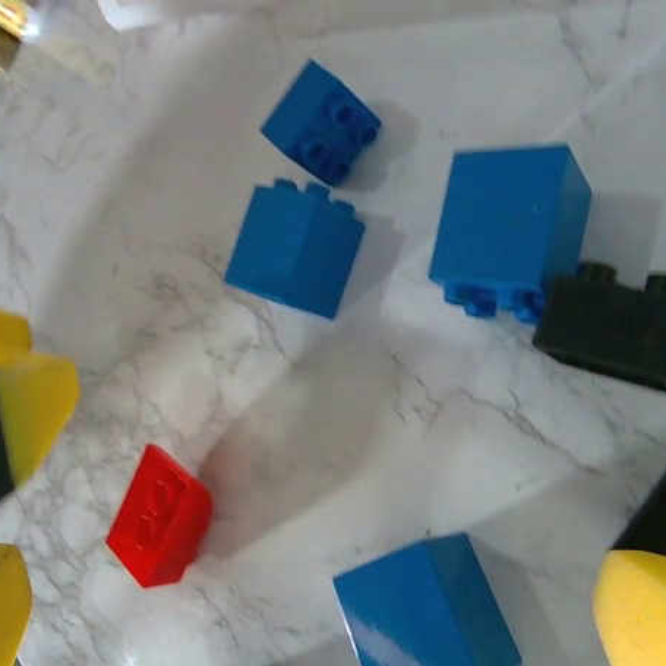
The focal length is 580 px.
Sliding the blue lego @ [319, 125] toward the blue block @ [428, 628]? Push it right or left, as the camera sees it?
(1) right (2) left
(1) right
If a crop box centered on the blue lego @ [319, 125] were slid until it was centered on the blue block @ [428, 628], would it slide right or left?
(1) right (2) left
(1) right
